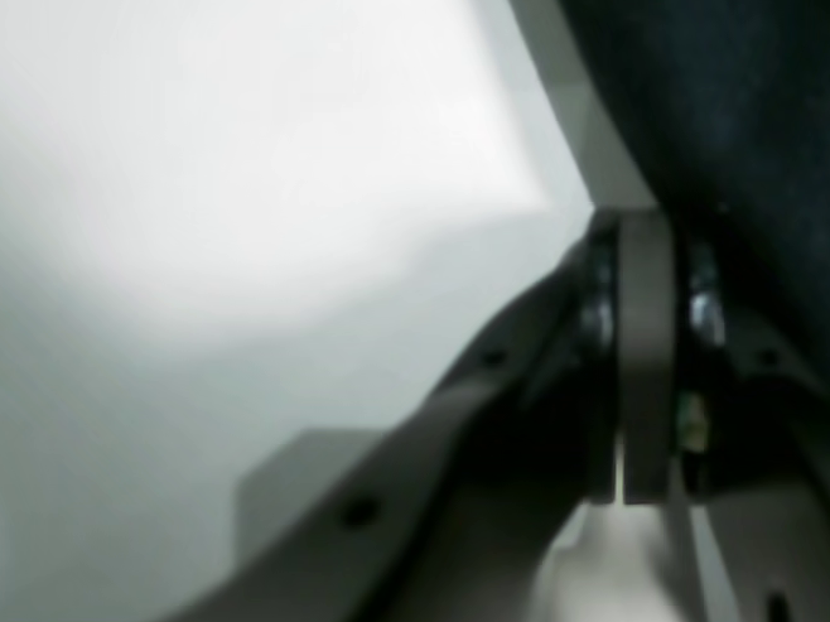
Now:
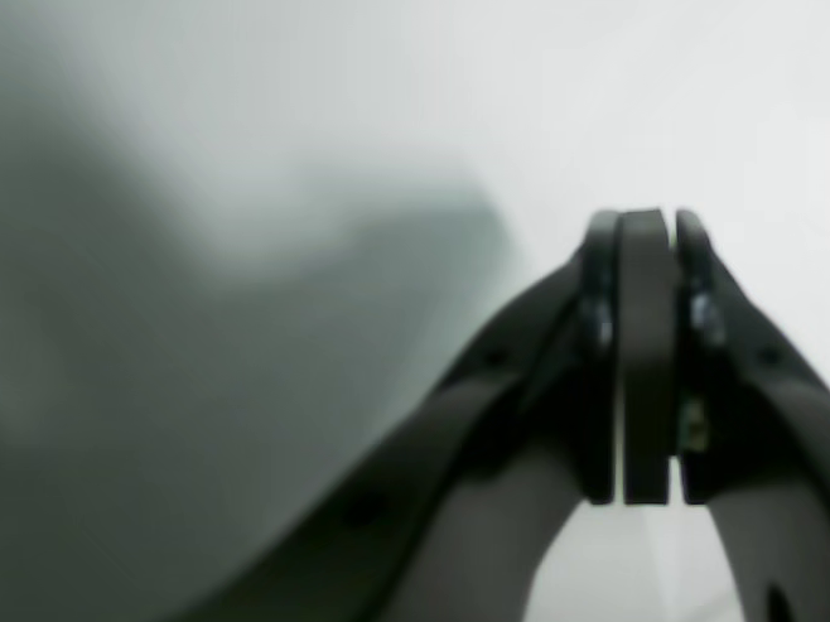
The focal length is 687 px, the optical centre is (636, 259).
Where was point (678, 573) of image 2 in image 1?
out of view
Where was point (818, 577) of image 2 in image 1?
on the gripper
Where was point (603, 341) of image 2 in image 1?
on the gripper
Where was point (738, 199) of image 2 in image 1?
out of view
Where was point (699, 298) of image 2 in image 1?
on the gripper
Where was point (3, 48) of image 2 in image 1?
out of view
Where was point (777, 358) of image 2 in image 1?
on the gripper
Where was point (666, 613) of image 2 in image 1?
out of view
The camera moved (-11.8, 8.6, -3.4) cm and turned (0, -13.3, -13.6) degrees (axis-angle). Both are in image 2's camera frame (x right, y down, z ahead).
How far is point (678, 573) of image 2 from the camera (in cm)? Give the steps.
In image 1: out of view, so can't triangulate
Depth by eye ≈ 17.0 cm
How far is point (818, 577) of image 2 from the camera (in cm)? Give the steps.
In image 1: it moves with the camera, so can't triangulate
Depth by eye ≈ 6.5 cm
